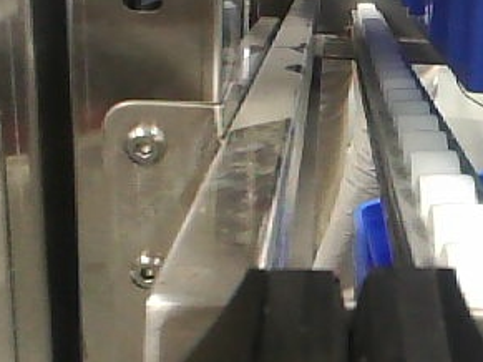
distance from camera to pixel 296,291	10 cm
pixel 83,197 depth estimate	29 cm
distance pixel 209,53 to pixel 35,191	8 cm
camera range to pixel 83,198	29 cm
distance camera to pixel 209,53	28 cm
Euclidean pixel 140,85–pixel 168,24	2 cm
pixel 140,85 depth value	28 cm
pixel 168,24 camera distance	27 cm
